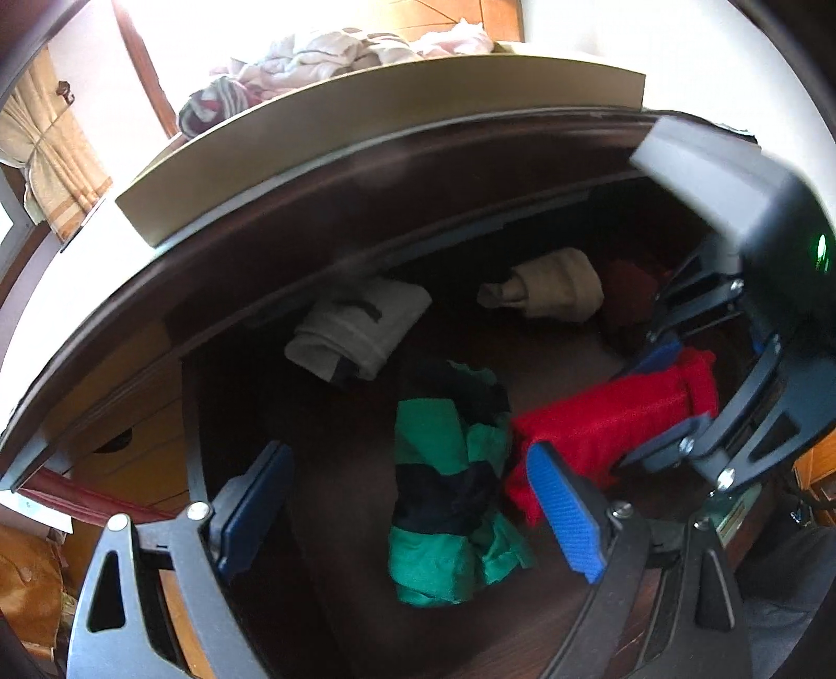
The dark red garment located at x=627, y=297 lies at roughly 189 mm from the camera.
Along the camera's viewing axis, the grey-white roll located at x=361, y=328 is 199 mm out.
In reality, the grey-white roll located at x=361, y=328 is 62 mm wide.
